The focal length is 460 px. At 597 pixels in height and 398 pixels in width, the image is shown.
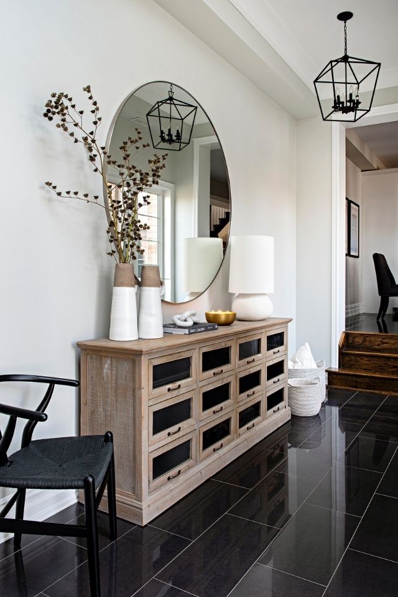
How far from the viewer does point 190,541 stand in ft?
6.45

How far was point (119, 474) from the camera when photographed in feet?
7.17

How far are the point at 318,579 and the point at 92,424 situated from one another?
3.92 ft

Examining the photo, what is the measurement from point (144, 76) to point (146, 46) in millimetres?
191

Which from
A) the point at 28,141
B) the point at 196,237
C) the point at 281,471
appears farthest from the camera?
the point at 196,237

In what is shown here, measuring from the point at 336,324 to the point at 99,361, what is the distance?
3221mm

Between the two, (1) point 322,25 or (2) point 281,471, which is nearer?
(2) point 281,471

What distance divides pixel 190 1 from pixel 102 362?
7.24 feet

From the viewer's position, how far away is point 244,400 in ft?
9.84

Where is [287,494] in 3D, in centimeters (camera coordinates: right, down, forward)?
(46, 102, 241)

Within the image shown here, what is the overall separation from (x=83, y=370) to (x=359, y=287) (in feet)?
24.3

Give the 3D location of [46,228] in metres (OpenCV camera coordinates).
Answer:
(-0.72, -0.33, 2.18)

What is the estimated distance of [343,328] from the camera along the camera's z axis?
507cm

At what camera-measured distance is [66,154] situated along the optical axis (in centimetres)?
227

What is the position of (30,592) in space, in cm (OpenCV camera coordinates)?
(-59, 104, 164)

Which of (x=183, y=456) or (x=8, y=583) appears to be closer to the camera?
(x=8, y=583)

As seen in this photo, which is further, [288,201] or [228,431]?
[288,201]

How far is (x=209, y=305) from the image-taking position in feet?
11.5

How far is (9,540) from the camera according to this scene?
1964 millimetres

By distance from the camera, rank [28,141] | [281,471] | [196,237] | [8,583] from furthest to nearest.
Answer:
[196,237], [281,471], [28,141], [8,583]

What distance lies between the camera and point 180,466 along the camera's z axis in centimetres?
238

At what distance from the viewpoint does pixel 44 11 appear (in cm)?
214

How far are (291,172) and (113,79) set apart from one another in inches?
109
